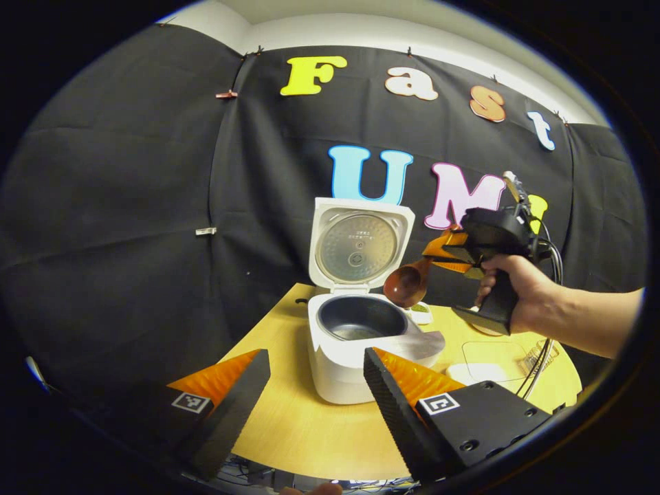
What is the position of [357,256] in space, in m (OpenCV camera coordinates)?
(0.068, 0.026, 0.548)

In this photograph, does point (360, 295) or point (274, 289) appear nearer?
point (360, 295)

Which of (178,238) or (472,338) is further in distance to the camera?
(178,238)

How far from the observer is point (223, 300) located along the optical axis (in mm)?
968

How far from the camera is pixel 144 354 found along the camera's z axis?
0.522 metres

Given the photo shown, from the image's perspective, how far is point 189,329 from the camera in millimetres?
782

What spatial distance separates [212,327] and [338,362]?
0.924 meters

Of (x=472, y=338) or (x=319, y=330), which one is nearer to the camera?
(x=319, y=330)

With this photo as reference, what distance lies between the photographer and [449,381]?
8.0 cm

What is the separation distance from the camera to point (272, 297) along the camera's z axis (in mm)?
1022

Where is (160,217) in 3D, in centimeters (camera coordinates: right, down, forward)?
(-60.4, -12.8, 61.1)

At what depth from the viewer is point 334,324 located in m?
0.552

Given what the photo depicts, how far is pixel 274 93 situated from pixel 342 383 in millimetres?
1190

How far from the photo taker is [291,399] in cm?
34.1

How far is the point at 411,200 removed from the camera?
81.9 centimetres

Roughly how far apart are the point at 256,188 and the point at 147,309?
0.728 metres

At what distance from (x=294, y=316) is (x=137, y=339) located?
2.060ft

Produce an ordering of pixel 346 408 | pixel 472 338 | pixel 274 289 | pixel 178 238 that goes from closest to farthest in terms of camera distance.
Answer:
pixel 346 408, pixel 472 338, pixel 178 238, pixel 274 289

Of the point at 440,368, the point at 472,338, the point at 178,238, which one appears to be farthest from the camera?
the point at 178,238

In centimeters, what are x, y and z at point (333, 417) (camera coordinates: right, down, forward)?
(1.4, 37.0, 30.2)

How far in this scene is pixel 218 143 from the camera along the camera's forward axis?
2.605ft

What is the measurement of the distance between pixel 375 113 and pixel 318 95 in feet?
0.875

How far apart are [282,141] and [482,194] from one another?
898 millimetres
